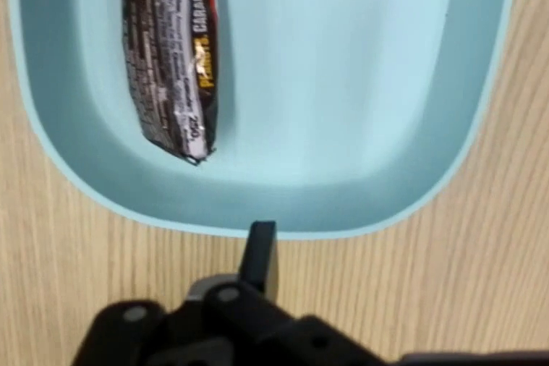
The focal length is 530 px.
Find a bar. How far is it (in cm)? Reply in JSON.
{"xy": [171, 41], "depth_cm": 19.8}
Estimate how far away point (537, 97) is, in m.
0.257
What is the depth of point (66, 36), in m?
0.216
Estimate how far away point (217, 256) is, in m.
0.264
